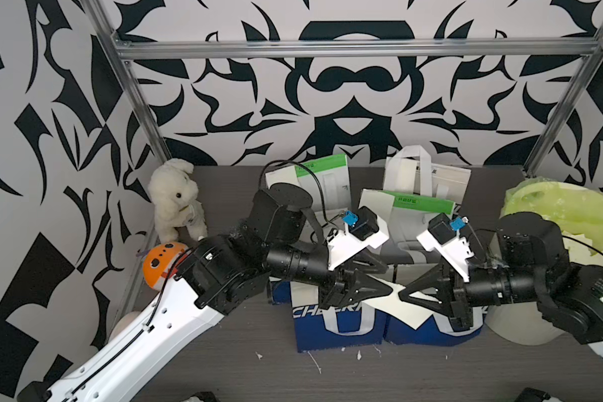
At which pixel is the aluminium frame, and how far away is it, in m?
(591, 45), 0.959 m
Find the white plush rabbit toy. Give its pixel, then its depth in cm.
(175, 192), 92.9 cm
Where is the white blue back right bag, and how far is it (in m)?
(409, 169), 0.894 m
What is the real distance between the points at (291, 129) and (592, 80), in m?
0.844
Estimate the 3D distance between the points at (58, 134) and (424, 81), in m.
0.887
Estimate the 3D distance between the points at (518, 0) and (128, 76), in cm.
99.6
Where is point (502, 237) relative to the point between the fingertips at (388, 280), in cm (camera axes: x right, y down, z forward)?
13.0, -7.1, -9.0
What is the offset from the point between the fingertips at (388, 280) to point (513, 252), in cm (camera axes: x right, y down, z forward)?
14.1, -5.4, -9.4
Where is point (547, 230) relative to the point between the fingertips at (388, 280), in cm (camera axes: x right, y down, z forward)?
16.8, -8.2, -12.0
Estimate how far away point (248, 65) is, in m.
1.020
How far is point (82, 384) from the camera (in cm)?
38.7
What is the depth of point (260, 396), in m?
0.810
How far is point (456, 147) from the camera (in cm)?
124.5
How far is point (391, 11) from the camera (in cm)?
91.4
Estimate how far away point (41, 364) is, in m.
0.272
